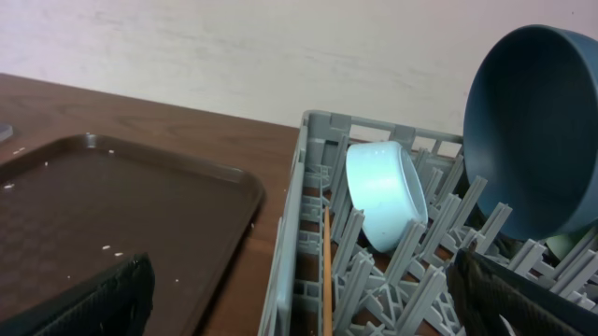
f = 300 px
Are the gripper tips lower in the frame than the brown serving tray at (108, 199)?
yes
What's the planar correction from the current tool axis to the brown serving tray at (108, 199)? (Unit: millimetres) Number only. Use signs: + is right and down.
(-218, 108)
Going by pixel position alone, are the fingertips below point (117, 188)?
yes
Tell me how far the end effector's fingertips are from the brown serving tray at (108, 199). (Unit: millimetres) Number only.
333
